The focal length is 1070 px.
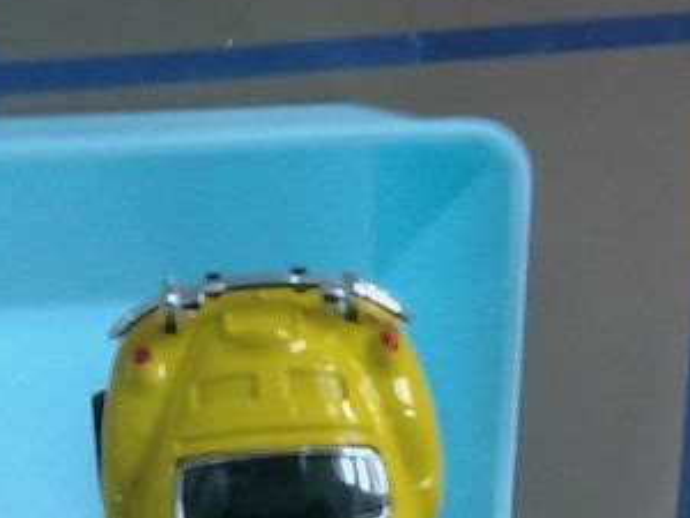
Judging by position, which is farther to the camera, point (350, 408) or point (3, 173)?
point (3, 173)

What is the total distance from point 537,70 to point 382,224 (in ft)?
0.223

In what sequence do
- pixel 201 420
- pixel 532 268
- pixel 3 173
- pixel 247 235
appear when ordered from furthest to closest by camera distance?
1. pixel 532 268
2. pixel 247 235
3. pixel 3 173
4. pixel 201 420

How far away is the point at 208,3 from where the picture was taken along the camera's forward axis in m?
0.323

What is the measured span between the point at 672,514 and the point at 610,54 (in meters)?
0.170

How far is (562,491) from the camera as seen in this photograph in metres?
0.394

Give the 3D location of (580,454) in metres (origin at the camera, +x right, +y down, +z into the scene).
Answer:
(0.083, 0.070, 0.392)

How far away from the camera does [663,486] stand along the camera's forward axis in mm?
402

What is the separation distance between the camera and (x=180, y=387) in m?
0.141

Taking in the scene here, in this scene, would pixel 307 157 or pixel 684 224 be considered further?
pixel 684 224

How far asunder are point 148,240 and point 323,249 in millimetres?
57

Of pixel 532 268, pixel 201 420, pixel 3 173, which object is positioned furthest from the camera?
pixel 532 268

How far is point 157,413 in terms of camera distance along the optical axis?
0.461 ft

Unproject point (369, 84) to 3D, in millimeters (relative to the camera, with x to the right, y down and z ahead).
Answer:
(7, -55, 340)

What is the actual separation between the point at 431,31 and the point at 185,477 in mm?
233

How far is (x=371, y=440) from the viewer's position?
139 millimetres

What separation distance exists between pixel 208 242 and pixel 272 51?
0.063 m

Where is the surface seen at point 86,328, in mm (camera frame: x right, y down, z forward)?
(-83, 22, 338)

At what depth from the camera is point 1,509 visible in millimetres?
348

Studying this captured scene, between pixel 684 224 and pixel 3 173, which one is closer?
pixel 3 173

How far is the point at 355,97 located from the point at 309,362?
208 mm

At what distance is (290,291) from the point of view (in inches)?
6.03

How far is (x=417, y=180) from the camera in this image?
337 millimetres
